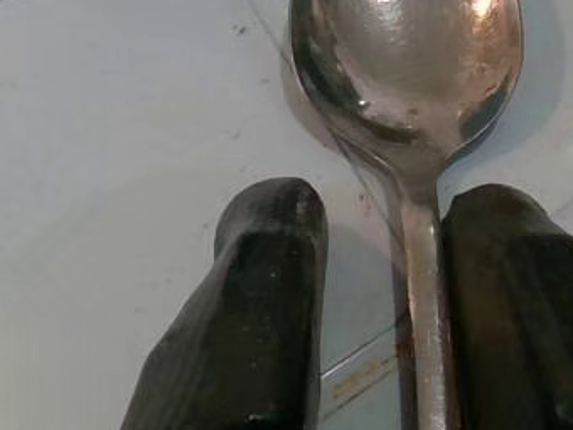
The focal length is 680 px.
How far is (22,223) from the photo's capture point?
11.1cm

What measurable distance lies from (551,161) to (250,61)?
2.19 inches

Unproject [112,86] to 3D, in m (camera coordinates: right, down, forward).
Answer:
(-0.032, -0.024, 0.126)

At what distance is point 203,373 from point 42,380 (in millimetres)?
40

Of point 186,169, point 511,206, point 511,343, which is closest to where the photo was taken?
point 511,343

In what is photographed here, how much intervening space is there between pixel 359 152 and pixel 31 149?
57 millimetres

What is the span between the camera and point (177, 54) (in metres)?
0.13

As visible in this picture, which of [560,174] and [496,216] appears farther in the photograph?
[560,174]

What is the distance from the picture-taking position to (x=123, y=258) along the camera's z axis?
10.5cm

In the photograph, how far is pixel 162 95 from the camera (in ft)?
0.40

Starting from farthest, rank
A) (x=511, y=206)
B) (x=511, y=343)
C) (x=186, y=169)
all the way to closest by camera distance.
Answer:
(x=186, y=169), (x=511, y=206), (x=511, y=343)

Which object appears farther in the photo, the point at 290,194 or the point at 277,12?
the point at 277,12

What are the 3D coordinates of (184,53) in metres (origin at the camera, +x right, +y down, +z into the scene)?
(-0.019, -0.031, 0.128)

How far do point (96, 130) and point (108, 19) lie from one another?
2.9cm

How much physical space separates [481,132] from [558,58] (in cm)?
2.1

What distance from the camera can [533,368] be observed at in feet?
0.21

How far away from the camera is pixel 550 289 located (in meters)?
0.07

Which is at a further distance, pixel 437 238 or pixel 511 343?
pixel 437 238

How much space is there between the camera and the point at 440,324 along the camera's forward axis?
91mm

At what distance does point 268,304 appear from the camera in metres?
0.07

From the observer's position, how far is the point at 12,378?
0.10 meters

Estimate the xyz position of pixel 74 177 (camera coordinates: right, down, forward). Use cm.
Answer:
(-3.5, -0.6, 11.5)

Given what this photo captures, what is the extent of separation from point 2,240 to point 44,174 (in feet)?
0.04
